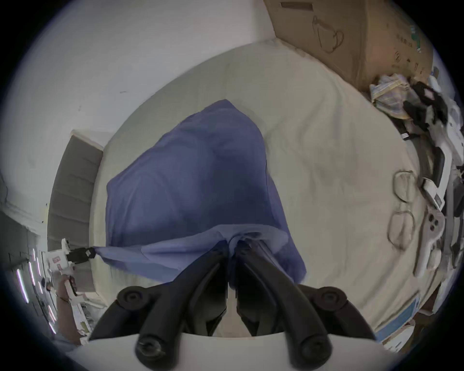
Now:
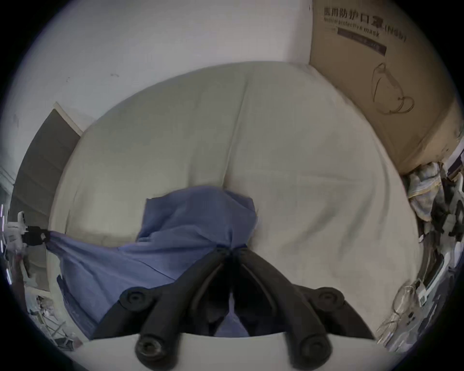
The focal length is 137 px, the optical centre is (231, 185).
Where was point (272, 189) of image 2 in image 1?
[249, 113]
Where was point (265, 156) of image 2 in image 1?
[243, 101]
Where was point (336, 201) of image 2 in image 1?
[293, 109]
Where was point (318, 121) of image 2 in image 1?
[277, 72]
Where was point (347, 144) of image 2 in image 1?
[301, 79]
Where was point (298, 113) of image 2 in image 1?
[263, 73]
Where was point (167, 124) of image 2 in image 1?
[180, 107]
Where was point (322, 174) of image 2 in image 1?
[280, 99]
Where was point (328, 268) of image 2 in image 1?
[297, 145]
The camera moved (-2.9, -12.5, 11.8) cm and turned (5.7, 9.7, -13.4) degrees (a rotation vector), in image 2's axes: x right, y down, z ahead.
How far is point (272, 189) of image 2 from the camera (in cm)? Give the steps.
In image 1: (249, 113)
Lens distortion: too large to triangulate
Estimated depth ~ 17.2 cm
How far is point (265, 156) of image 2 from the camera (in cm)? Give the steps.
In image 1: (243, 101)
Lens distortion: too large to triangulate
Estimated depth ~ 19.4 cm
